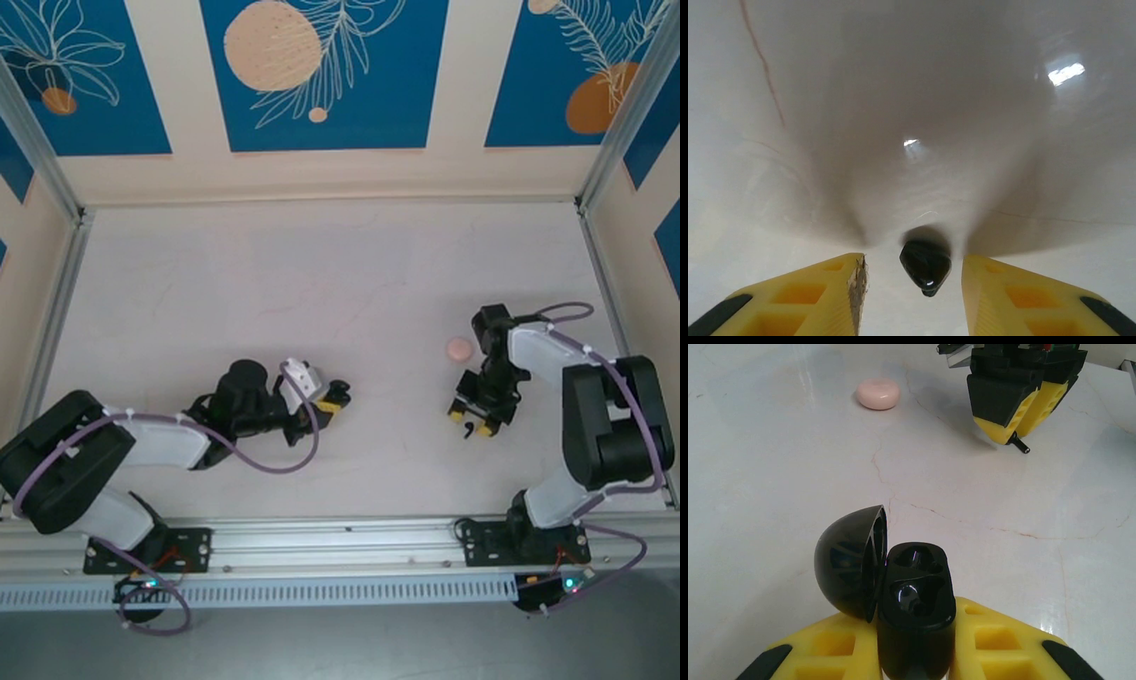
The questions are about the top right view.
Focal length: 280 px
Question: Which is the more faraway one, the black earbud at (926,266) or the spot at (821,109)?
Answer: The black earbud at (926,266) is farther.

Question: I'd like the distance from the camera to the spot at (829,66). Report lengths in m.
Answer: Depth: 0.056 metres.

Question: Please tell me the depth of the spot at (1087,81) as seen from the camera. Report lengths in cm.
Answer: That's 5.3 centimetres.

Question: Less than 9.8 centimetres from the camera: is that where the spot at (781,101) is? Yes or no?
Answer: yes

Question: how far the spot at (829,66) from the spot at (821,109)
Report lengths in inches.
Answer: Around 0.4 inches.

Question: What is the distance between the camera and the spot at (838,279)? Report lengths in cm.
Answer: 7.1 centimetres, roughly.

